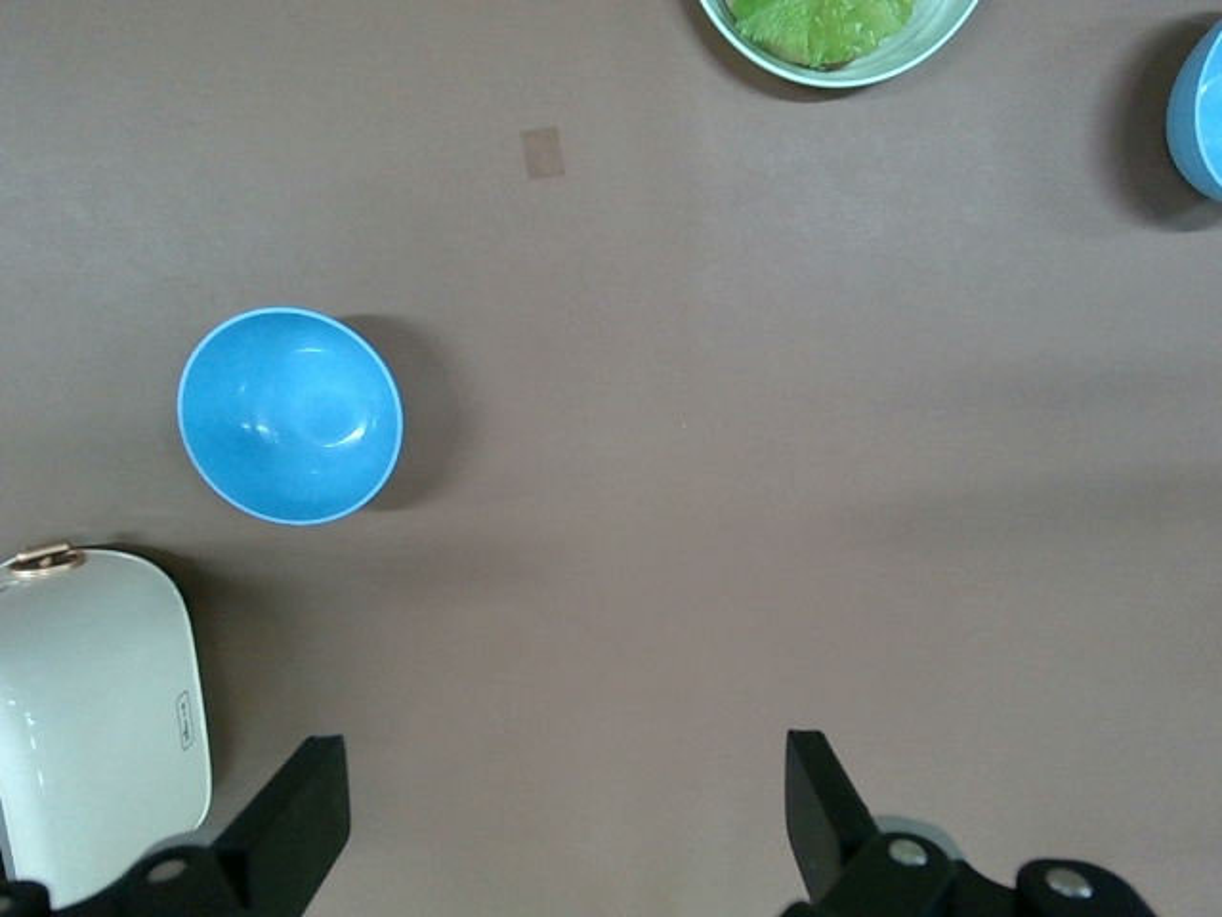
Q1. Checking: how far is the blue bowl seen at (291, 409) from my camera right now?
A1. 19.3 in.

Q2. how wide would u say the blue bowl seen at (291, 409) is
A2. 5.3 in.

